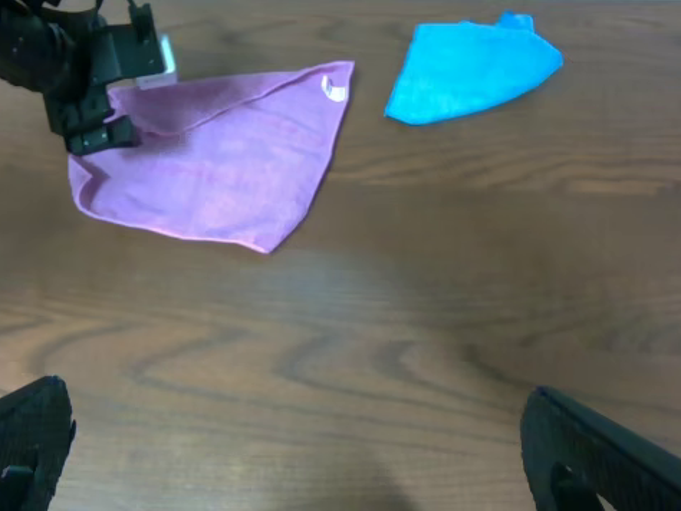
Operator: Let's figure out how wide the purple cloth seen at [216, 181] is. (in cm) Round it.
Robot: About 30 cm, judging by the image.
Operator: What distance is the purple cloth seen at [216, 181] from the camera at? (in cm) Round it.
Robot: The depth is 53 cm.
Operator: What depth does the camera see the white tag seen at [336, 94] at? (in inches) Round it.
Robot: 23 in.
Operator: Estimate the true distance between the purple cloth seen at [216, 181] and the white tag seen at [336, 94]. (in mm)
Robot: 191 mm
